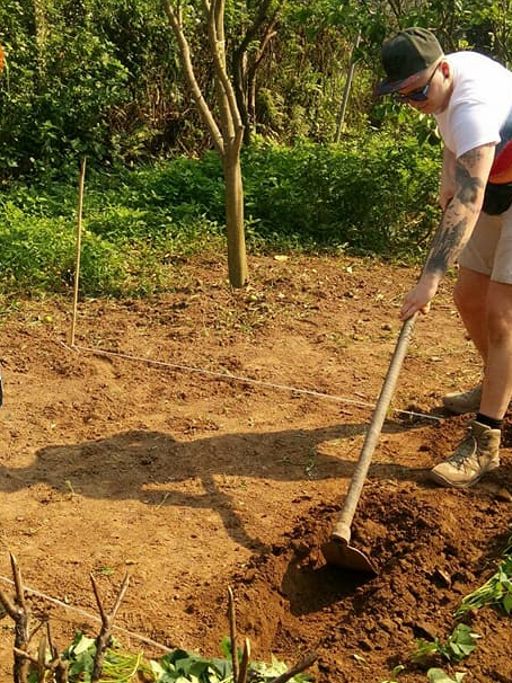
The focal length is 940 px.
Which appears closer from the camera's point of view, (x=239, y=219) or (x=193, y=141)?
(x=239, y=219)

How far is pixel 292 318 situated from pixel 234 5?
16.3 feet

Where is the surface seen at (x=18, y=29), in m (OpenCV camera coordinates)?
(-2.08, -2.73, 7.98)

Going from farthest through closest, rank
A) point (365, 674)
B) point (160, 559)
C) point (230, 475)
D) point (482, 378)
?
point (482, 378) → point (230, 475) → point (160, 559) → point (365, 674)

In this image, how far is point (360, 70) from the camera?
481 inches

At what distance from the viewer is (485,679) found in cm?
269

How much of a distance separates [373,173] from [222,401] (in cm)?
341

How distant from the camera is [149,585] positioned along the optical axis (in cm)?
321

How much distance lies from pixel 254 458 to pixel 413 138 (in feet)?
14.6

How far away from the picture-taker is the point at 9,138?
8122mm

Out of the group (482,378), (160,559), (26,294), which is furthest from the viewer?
(26,294)

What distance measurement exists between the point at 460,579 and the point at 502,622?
287 mm

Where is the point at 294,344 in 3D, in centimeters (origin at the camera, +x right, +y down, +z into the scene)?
(22, 1, 551)

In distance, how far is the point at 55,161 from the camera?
843cm

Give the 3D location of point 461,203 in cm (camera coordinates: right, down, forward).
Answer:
(72, -48, 331)

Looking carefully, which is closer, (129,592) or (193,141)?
(129,592)

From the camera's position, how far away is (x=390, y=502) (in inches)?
143

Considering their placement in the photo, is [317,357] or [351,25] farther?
[351,25]

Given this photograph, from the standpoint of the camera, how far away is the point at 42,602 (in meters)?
3.06

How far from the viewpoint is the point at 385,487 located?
379 cm

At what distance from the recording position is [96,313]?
19.5 ft

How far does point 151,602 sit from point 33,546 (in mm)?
565

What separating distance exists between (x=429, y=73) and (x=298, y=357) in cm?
231
